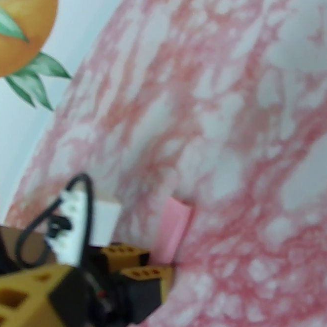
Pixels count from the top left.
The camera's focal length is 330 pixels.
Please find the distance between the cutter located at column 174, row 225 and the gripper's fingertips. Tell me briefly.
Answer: 25.4 centimeters in a straight line.
